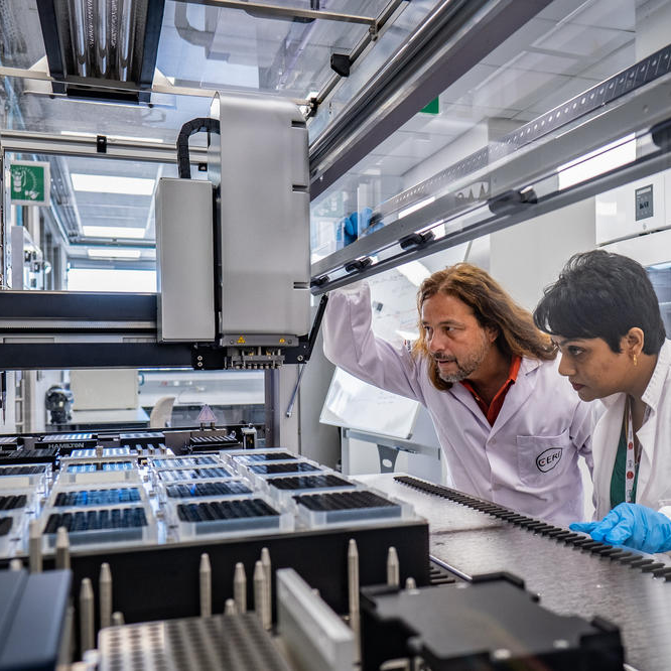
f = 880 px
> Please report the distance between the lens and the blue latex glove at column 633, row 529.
1.26 m
